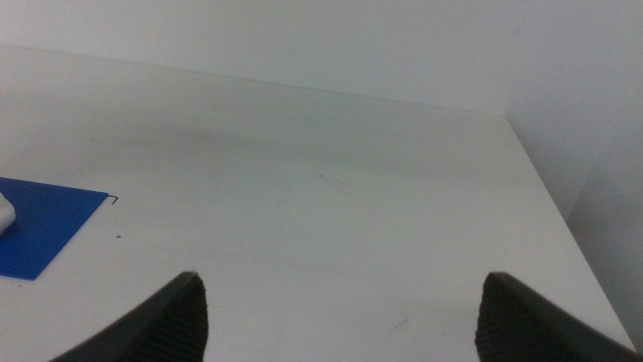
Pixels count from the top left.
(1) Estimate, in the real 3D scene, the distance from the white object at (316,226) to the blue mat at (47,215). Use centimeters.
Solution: 20.7 cm.
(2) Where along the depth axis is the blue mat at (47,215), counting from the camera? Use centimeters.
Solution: 34.7 cm.
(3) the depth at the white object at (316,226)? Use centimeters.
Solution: 37.2 cm.
